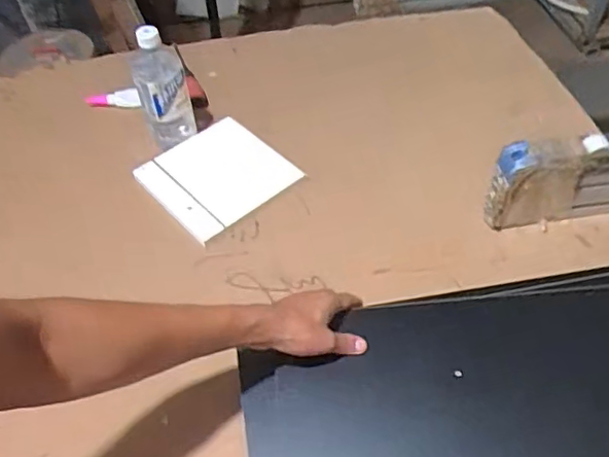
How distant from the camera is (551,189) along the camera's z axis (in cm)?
79.3

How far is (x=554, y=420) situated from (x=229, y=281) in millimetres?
425

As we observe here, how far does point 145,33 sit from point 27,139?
349 mm

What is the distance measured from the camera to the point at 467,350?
2.185 ft

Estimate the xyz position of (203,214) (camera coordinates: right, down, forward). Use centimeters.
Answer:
(-14.7, -2.0, 86.9)

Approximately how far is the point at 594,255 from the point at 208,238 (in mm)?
521

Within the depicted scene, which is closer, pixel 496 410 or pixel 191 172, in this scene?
pixel 496 410

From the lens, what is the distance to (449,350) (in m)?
0.666

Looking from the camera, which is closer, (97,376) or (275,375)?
(97,376)

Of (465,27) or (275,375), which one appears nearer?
(275,375)

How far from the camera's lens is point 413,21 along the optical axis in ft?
3.826

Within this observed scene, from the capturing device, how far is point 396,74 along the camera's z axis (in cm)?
121.3

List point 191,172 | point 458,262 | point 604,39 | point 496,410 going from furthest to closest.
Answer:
point 604,39 → point 191,172 → point 458,262 → point 496,410

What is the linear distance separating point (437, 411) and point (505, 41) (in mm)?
800

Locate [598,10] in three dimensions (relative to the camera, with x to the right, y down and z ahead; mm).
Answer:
(1151, -853, 2352)

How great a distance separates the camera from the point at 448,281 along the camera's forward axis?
78.8cm

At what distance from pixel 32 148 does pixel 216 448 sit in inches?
25.38

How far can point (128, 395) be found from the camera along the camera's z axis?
700 mm

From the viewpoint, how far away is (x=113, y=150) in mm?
1002

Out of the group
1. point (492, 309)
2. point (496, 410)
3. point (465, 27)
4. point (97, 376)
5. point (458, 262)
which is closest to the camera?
point (97, 376)

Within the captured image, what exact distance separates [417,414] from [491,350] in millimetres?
110

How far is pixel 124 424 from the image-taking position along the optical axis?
2.242 ft

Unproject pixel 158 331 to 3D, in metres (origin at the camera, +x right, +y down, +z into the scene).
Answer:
(-0.124, 0.088, 0.511)
